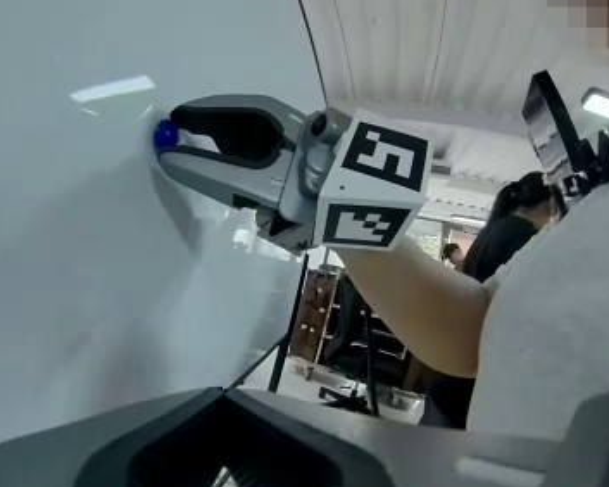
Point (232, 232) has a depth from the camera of 363 millimeters.
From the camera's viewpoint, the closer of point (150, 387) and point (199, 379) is point (150, 387).
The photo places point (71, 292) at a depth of 125 millimeters.
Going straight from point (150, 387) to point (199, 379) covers 122 millimeters.
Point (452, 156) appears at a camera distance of 3691 millimeters.
